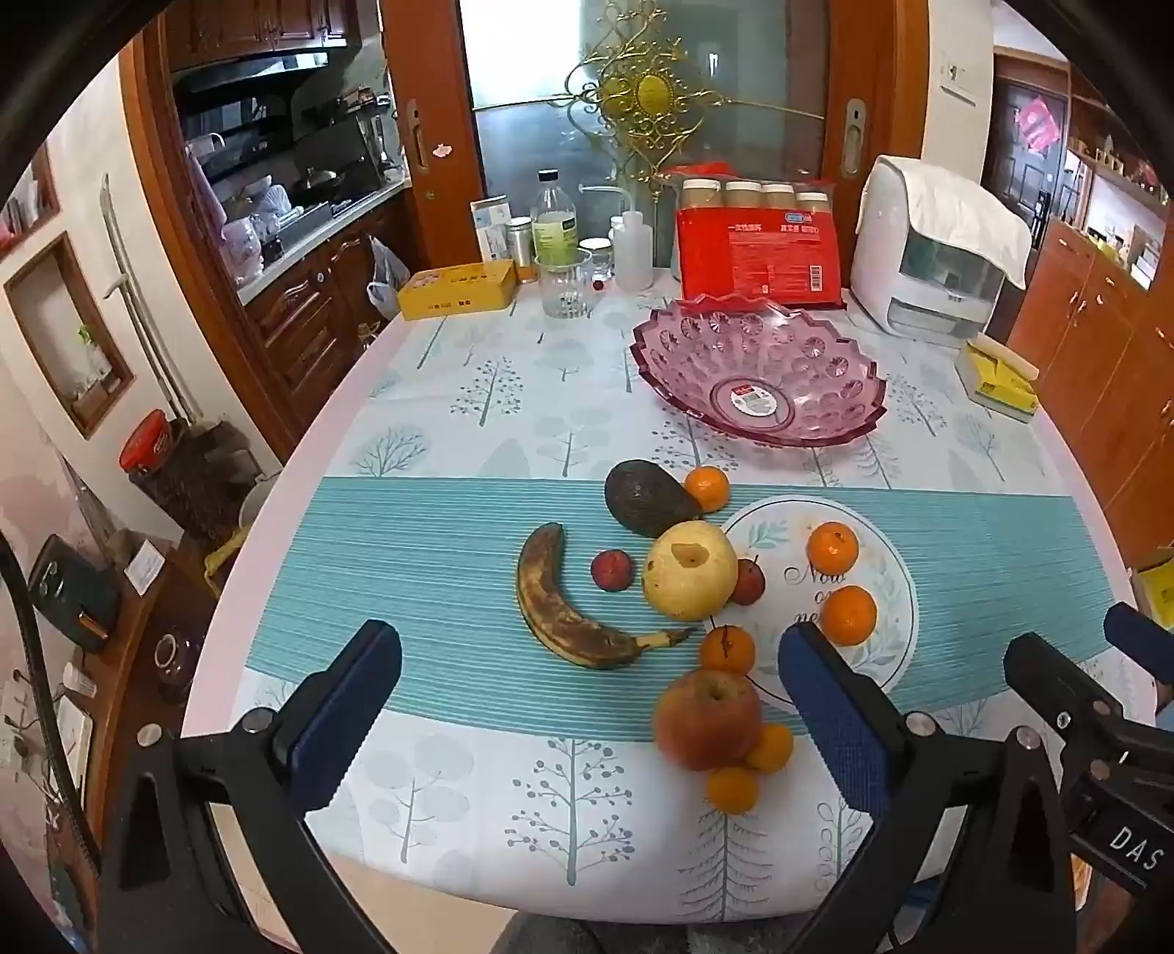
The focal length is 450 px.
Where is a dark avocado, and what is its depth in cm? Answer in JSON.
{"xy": [646, 498], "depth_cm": 34.7}
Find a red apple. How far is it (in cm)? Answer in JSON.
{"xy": [706, 720], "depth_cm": 23.0}
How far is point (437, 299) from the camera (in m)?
0.645
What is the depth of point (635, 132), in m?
0.564
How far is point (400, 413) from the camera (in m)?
0.508
